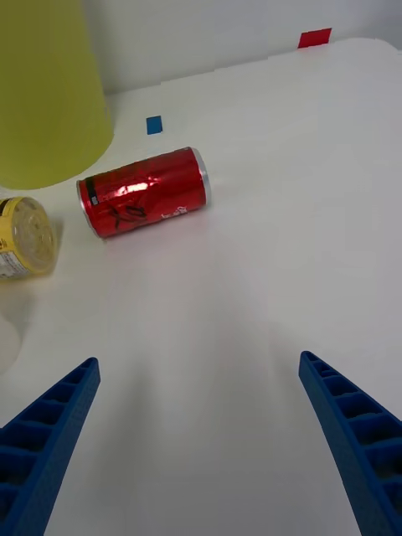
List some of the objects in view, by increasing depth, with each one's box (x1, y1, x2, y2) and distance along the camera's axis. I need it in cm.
yellow plastic container: [0, 197, 57, 281], 25.4 cm
red soda can: [77, 147, 210, 238], 26.5 cm
yellow plastic container: [0, 0, 113, 189], 31.4 cm

